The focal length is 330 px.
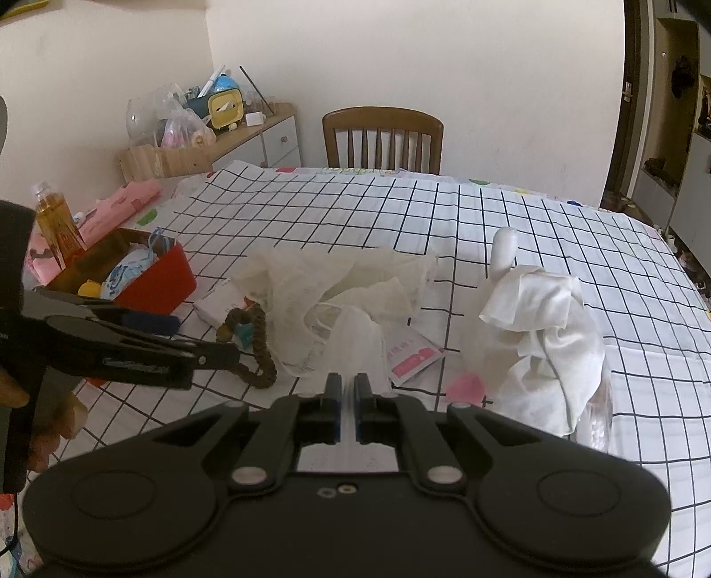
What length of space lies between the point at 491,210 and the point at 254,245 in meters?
0.36

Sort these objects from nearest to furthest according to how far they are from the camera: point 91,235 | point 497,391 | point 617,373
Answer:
point 497,391
point 617,373
point 91,235

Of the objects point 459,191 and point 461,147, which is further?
point 461,147

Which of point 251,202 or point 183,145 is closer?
point 251,202

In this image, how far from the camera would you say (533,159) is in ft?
3.50

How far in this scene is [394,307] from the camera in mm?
307

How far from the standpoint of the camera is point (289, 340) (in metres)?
0.28

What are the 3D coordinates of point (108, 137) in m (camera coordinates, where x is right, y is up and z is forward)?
(-0.722, 0.498, 0.702)

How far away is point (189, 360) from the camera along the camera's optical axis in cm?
16.7

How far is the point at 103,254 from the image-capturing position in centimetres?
40.1

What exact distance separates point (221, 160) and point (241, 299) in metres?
0.64

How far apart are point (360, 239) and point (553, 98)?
109.9 cm

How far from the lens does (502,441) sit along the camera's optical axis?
72 mm

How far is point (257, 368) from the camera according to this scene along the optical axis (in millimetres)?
285

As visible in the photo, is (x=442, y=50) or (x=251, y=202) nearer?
(x=251, y=202)

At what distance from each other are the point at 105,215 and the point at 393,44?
1.07 m

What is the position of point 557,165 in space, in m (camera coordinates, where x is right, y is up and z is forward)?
(0.830, 0.551, 1.046)

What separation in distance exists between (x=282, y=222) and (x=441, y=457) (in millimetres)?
467

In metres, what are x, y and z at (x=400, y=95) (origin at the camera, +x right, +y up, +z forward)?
(0.189, 0.775, 1.047)

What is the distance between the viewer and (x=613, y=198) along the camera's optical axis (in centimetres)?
210.3

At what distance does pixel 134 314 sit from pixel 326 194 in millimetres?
404

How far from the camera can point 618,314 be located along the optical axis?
0.30m

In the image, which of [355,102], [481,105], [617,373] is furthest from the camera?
[355,102]
